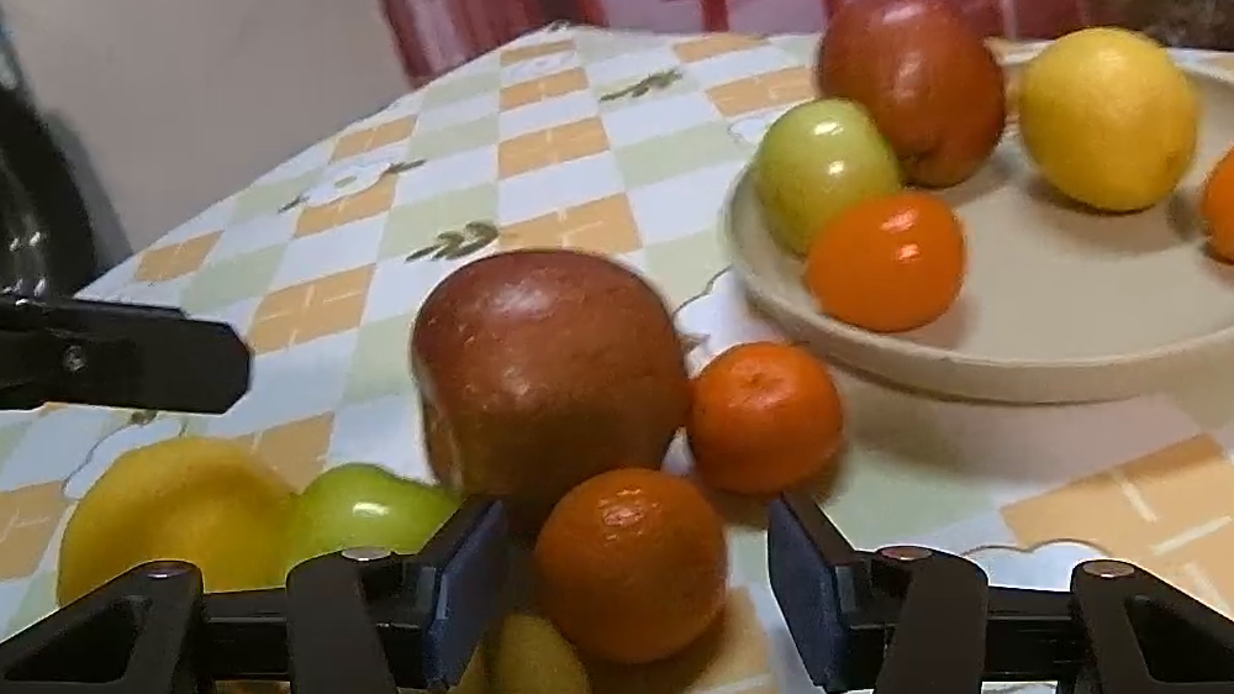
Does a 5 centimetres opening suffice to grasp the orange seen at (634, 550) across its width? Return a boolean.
true
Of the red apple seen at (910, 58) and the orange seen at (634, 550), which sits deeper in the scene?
the red apple
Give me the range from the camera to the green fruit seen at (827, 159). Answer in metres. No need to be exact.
0.26 metres
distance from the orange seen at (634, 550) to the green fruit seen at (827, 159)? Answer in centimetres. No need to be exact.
14 centimetres
